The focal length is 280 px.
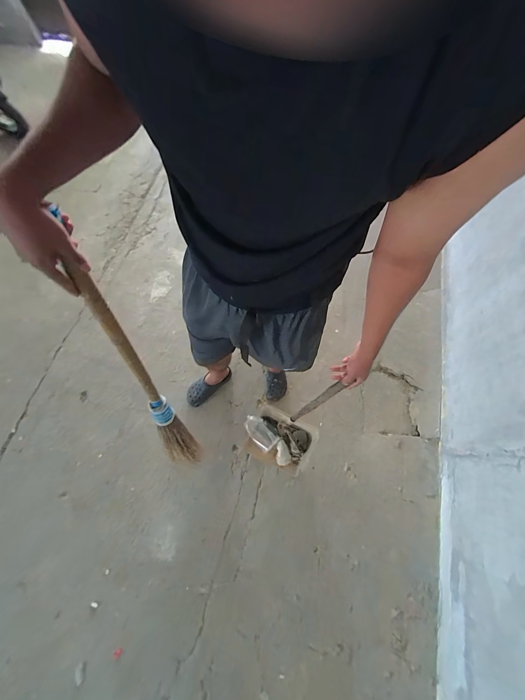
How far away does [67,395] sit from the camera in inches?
56.41

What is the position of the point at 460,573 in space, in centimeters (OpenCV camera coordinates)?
(71.3, 80.3, 102.6)

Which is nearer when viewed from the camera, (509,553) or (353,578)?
(509,553)

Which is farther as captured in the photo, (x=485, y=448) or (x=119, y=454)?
(x=119, y=454)

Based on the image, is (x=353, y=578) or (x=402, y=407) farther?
(x=402, y=407)

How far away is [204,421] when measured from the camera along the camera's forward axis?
1383 mm

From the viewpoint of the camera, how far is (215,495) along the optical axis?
127.3cm

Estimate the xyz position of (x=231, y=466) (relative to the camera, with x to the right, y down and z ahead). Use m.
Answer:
(-0.142, 0.537, 1.318)

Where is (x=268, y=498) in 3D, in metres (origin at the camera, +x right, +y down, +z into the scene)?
(0.025, 0.658, 1.264)

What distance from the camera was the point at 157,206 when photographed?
6.046 ft

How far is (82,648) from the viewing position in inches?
42.69

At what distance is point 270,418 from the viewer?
1.23m

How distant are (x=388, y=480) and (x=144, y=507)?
108.0 centimetres

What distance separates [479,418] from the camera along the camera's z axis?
1.08 metres

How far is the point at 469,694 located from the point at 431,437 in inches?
31.54

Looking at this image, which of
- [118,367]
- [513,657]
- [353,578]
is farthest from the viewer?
[118,367]

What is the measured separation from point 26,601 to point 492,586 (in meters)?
1.69

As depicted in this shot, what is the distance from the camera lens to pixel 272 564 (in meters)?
1.17

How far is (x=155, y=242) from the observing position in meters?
1.76

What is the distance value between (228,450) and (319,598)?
26.28 inches

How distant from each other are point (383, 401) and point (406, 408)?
113 mm

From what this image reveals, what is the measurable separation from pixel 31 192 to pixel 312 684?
1642 mm

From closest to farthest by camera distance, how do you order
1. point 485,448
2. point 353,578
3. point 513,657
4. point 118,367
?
point 513,657 < point 485,448 < point 353,578 < point 118,367
